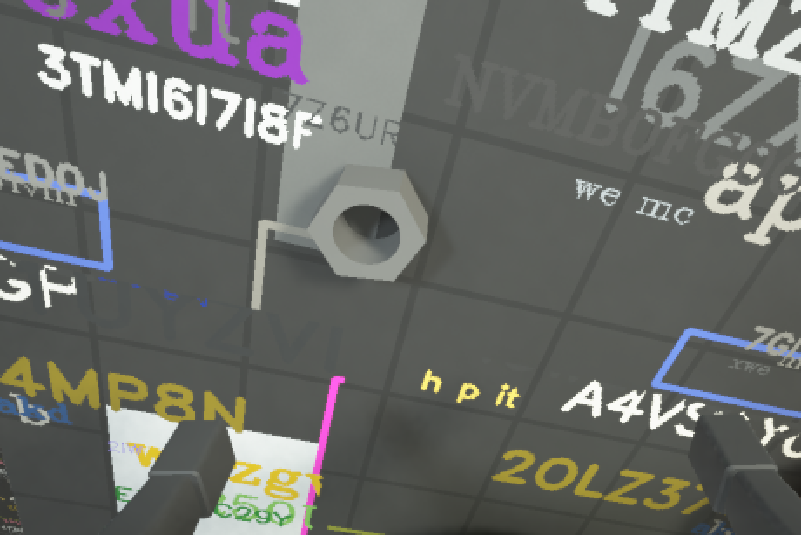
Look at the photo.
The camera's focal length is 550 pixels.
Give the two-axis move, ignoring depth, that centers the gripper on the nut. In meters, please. 0.026 m left; 0.021 m up
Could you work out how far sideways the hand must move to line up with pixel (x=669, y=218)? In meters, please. 0.057 m right
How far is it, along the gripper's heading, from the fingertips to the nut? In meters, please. 0.048 m
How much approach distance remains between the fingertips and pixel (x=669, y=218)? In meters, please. 0.054 m
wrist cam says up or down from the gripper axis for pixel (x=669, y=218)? up
